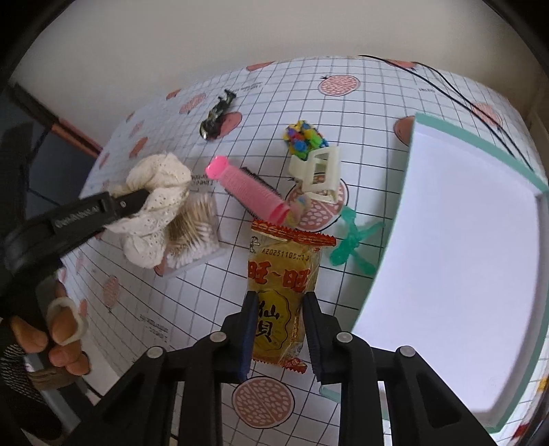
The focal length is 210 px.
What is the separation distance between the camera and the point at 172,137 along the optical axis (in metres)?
0.350

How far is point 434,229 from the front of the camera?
157 millimetres

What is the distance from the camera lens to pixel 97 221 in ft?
0.330

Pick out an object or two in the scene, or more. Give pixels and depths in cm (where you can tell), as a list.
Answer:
- tray (460, 240)
- mint-rimmed white box (456, 220): 15.0 cm
- pink hair roller (249, 189): 17.0 cm
- dark hair clip (216, 118): 27.8 cm
- snack packet (283, 274): 11.2 cm
- multicoloured block toy (304, 139): 19.8 cm

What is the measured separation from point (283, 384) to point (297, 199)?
16.5 cm

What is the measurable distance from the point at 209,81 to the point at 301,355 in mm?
586

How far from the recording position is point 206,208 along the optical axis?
0.757ft

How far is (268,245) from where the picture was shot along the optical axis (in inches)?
4.44

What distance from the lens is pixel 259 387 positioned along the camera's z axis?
16.7 centimetres

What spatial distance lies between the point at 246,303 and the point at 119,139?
0.784m

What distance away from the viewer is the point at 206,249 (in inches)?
8.44

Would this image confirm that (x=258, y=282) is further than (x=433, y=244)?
No

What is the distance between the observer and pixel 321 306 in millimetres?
175

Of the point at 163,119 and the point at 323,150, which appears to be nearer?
the point at 323,150

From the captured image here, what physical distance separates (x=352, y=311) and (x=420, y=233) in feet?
0.312

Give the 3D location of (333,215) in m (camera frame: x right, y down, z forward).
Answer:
(0.052, -0.025, 0.196)

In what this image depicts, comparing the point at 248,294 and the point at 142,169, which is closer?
the point at 248,294

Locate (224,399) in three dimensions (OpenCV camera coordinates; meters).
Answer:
(-0.056, 0.165, 0.172)
